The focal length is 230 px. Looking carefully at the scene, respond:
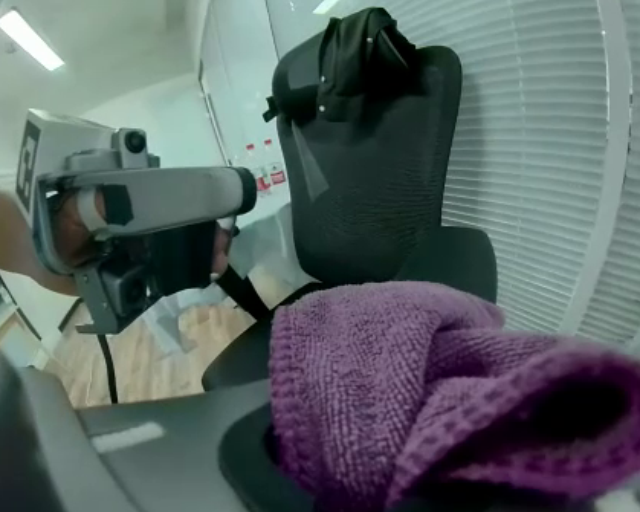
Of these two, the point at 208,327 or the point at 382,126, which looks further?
the point at 208,327

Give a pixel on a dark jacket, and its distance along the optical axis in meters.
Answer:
(352, 55), 0.354 meters

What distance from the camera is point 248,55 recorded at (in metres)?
1.15

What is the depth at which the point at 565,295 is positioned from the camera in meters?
0.32

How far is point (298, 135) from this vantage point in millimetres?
633

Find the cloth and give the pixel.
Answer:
(428,384)

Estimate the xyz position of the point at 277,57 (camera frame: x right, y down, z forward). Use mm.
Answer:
(-246, -909, 891)

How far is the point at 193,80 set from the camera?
304.8cm

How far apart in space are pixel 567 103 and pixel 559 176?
0.14 m

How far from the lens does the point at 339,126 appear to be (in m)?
0.52

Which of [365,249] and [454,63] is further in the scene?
[365,249]

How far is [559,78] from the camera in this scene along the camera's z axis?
0.19 m

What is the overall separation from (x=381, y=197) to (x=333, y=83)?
0.27 m

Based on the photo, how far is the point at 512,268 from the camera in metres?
0.43

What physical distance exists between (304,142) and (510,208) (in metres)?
0.56

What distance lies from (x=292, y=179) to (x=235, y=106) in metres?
1.60

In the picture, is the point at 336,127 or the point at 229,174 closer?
the point at 229,174

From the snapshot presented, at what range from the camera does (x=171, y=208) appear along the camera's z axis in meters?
0.10

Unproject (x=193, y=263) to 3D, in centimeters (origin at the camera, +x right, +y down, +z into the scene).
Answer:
(-9.1, 0.6, 16.2)
